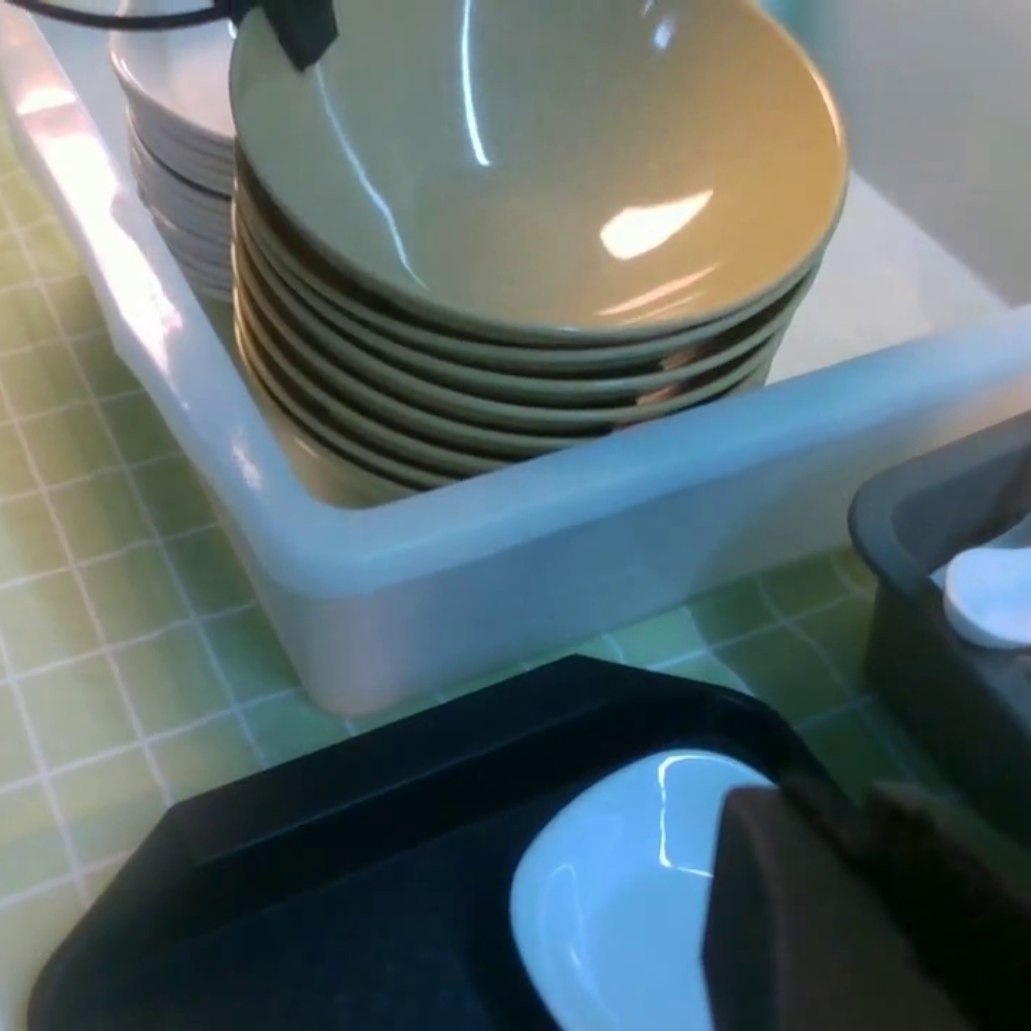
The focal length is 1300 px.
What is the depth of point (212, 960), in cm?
45.6
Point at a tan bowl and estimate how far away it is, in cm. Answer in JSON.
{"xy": [563, 169], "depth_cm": 53.3}
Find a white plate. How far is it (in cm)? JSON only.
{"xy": [615, 871], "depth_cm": 48.3}
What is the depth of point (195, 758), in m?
0.507
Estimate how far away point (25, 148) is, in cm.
54.7
